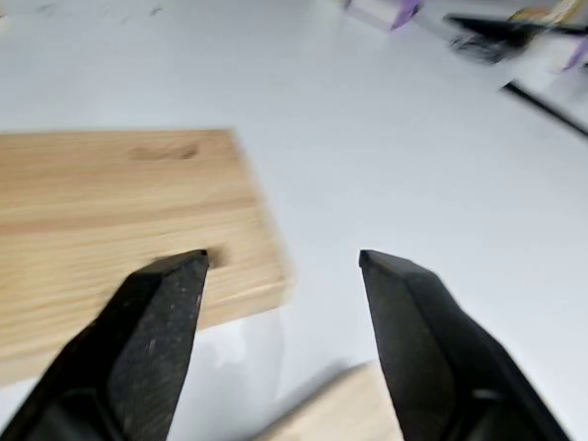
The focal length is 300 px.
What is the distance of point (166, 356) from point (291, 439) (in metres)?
0.086

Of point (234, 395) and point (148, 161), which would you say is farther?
point (148, 161)

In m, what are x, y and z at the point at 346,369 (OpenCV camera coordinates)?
(0.027, 0.076, 0.147)

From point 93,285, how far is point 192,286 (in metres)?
0.073

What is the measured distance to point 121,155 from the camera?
7.10 inches

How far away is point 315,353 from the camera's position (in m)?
0.149

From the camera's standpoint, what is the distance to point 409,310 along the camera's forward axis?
0.065m

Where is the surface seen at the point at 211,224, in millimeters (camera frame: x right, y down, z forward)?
(-45, 2, 164)

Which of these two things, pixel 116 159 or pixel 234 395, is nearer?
pixel 234 395

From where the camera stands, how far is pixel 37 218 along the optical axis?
0.465ft

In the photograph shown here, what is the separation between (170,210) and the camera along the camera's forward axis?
0.163 metres

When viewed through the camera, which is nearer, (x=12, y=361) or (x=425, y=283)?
(x=425, y=283)

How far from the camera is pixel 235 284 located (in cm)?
14.4

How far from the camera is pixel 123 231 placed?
0.487 feet

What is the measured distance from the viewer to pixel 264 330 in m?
0.151

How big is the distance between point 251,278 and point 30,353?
0.307ft

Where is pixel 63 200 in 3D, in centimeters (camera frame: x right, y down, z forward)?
(-11.5, -1.0, 15.2)

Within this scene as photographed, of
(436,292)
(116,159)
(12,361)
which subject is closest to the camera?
(436,292)

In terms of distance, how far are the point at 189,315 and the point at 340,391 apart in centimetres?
9.4

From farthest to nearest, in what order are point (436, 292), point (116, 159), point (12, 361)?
point (116, 159)
point (12, 361)
point (436, 292)

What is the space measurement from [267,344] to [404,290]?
0.099 metres

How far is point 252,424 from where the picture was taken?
12.3 cm
